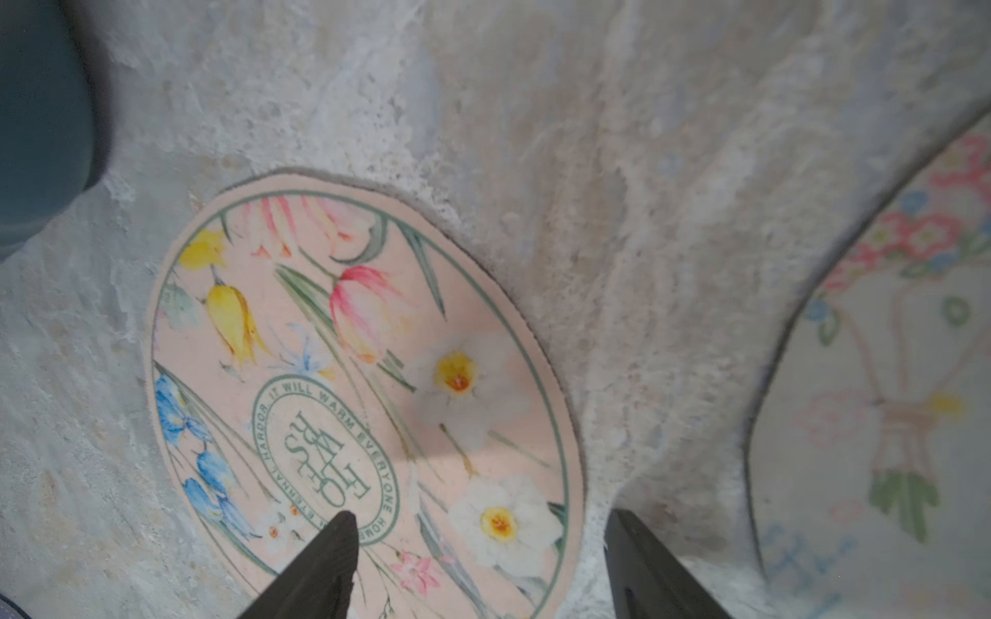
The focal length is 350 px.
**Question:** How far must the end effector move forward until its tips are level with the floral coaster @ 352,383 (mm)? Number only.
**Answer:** 31

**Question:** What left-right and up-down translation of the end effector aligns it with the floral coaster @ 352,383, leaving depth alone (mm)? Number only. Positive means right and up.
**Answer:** -44, +19

